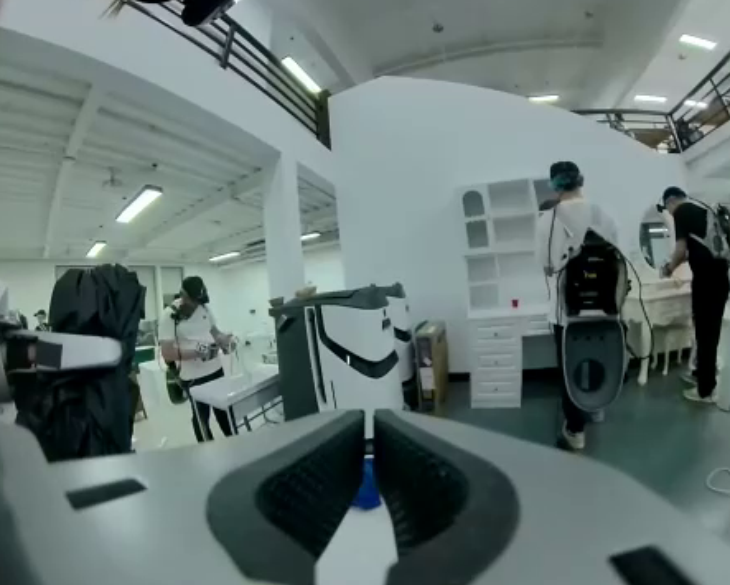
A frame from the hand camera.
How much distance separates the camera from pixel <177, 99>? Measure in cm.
105.5 centimetres
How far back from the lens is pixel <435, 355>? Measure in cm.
182.4 centimetres
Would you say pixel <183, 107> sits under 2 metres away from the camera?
Yep
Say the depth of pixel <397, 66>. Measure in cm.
427.9 centimetres
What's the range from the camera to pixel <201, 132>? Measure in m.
1.690 metres
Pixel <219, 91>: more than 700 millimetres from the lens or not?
Yep
